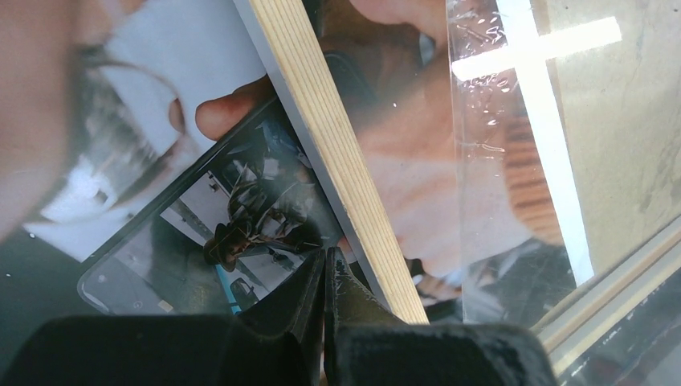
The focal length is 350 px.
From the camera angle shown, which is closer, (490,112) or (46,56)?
(46,56)

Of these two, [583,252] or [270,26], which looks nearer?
[270,26]

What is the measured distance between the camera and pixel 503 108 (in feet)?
0.574

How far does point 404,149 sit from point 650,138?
21.1cm

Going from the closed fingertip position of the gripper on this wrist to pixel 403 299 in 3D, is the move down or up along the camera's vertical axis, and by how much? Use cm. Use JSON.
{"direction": "down", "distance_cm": 2.5}

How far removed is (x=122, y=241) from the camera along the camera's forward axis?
0.408ft

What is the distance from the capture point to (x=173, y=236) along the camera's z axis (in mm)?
131

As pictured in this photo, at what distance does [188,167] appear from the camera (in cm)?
12.6

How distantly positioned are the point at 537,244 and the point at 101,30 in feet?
0.795

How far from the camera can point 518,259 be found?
21.7 centimetres

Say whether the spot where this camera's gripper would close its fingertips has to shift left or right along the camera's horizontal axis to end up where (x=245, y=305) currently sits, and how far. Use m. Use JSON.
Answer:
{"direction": "left", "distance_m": 0.037}

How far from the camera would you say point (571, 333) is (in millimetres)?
254

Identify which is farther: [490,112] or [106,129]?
[490,112]

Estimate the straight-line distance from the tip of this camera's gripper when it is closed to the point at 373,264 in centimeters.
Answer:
2.2

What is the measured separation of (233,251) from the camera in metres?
0.143

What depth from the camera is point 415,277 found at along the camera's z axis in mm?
189

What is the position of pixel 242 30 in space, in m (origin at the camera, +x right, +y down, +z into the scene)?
(-0.036, -0.057, 0.119)

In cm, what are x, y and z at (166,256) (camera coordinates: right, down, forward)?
(-6.9, 2.3, 13.3)

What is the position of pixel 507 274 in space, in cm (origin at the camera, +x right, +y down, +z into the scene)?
(10.2, 4.9, 21.8)

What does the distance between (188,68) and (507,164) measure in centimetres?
16.1

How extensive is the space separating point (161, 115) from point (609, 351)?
41.3cm

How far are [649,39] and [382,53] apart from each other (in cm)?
19.0

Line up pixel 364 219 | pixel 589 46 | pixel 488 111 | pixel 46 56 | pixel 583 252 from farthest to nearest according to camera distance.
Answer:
pixel 583 252 → pixel 589 46 → pixel 488 111 → pixel 364 219 → pixel 46 56

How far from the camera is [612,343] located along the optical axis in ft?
1.052

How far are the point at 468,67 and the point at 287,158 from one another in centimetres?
9.4

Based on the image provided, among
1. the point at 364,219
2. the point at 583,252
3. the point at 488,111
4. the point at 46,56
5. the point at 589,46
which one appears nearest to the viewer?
the point at 46,56

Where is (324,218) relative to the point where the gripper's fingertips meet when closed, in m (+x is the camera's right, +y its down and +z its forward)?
(-0.002, -0.015, 0.007)
